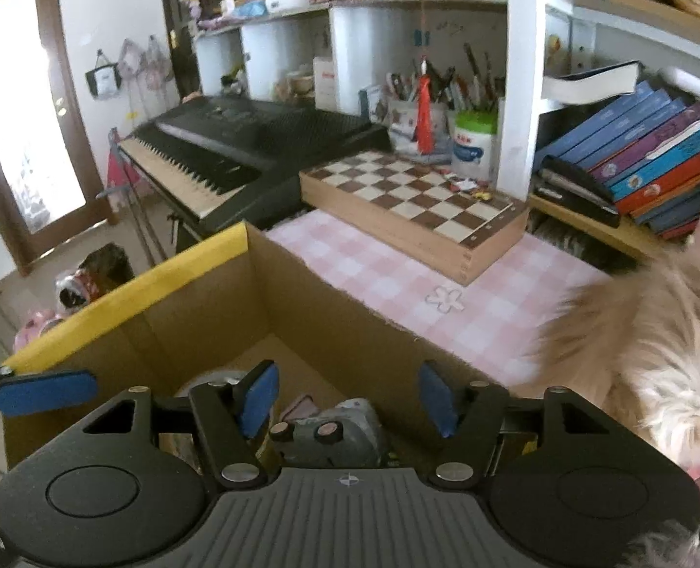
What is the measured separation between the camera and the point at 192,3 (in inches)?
50.54

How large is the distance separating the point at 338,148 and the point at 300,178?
94 millimetres

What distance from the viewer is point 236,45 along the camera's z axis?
3.557ft

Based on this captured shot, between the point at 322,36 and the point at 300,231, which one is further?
the point at 322,36

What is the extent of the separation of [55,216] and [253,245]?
262.0 cm

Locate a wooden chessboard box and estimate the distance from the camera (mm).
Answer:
(414, 205), 397 mm

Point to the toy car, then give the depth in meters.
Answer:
(336, 431), 0.169 meters

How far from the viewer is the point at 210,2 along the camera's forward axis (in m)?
1.220

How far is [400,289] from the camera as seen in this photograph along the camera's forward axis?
0.360 meters

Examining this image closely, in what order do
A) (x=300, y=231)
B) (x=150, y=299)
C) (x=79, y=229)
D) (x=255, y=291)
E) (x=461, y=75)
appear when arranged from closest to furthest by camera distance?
(x=150, y=299) → (x=255, y=291) → (x=300, y=231) → (x=461, y=75) → (x=79, y=229)

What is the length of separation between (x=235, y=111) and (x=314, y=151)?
424 millimetres

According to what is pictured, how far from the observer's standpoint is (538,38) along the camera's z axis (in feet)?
0.957

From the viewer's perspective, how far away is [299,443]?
0.177 metres

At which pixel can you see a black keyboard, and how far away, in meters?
(243,147), 0.633 meters

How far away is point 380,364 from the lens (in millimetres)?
197

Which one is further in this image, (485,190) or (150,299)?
(485,190)

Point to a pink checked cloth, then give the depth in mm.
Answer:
(409, 273), 376 mm

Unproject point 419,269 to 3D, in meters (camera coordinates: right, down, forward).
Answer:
(0.073, -0.015, 0.381)

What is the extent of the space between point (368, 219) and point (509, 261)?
0.171m

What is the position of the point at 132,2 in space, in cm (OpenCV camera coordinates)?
(-134.7, -174.9, 143.5)

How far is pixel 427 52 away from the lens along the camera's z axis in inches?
27.00
